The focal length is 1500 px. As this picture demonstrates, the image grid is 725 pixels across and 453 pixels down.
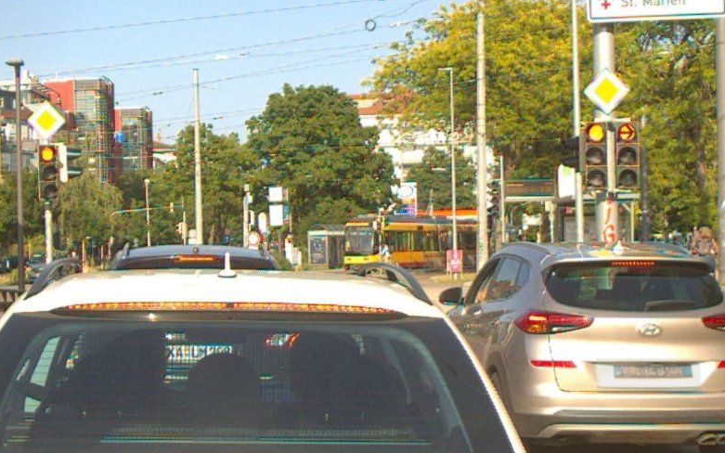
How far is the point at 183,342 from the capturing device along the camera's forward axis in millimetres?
3549

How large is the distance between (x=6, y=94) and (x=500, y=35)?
49.0m

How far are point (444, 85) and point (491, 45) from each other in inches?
114

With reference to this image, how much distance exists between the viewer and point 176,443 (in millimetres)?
3349

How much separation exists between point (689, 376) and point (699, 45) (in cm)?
3565

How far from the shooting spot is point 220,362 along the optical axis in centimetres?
349

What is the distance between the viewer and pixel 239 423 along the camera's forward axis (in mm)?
3373

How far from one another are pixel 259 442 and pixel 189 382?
8.6 inches

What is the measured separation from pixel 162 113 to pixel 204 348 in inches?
2029

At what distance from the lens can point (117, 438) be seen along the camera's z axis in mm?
3330

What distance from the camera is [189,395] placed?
342cm

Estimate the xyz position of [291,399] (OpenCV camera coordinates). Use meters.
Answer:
(-0.17, 0.39, 3.53)

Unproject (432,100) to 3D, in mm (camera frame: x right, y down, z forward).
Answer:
(3168, -5542, 70120)

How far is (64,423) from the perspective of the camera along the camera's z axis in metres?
3.58

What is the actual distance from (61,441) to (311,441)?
577 millimetres

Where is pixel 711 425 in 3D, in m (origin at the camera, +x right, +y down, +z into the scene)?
(2.42, 1.32, 10.67)

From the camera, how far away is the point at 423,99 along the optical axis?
69553 millimetres

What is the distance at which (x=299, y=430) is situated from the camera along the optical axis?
11.8 ft
